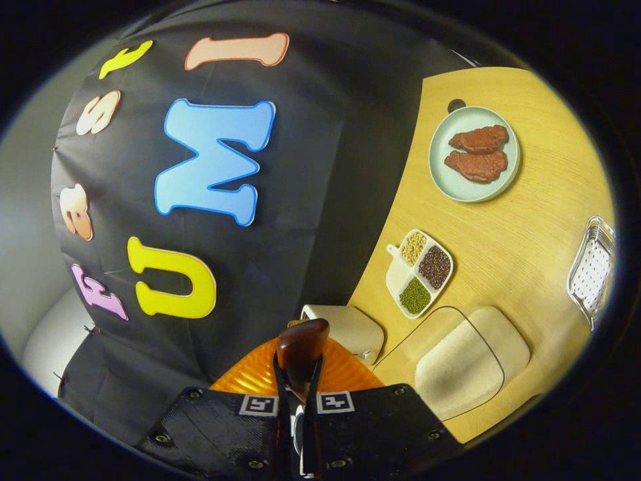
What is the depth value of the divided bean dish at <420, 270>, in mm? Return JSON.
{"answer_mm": 387}
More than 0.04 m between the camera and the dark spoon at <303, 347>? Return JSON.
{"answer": true}
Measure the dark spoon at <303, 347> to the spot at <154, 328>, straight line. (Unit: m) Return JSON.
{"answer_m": 0.859}
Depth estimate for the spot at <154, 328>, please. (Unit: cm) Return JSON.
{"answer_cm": 58.0}
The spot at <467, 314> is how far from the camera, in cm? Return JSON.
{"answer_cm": 25.7}
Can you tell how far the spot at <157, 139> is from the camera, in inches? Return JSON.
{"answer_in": 15.5}
